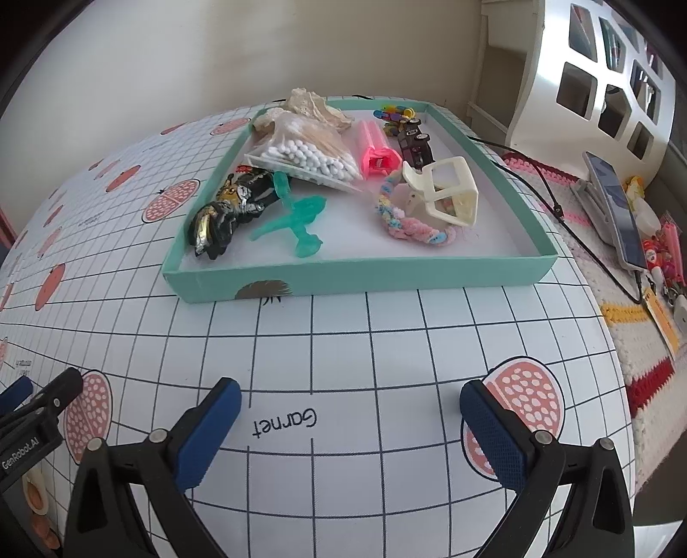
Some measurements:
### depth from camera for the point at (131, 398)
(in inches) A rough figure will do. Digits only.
4

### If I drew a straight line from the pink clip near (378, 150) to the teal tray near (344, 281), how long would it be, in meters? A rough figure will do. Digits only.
0.13

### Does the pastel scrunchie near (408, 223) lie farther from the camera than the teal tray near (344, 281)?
Yes.

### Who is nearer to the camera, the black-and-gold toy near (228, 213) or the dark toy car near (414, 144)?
black-and-gold toy

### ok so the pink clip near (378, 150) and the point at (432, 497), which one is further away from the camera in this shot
pink clip near (378, 150)

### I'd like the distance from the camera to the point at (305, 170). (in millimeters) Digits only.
160

